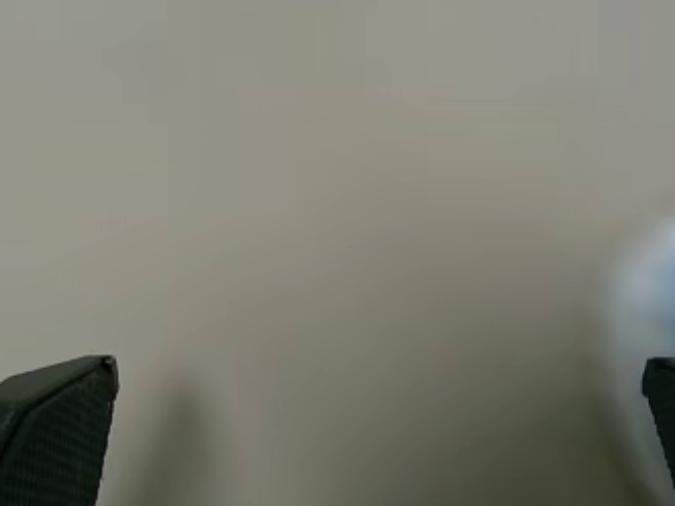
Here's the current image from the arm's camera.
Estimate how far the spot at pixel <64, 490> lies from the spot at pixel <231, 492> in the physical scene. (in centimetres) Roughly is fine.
4 centimetres
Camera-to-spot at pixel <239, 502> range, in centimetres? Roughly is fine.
12 centimetres
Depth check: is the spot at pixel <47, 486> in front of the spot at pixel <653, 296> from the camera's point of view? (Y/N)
Y
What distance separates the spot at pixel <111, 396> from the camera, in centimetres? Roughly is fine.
10 centimetres
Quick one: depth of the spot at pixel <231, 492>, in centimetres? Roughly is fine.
12 centimetres
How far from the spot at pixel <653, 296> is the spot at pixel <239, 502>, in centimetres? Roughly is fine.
7 centimetres
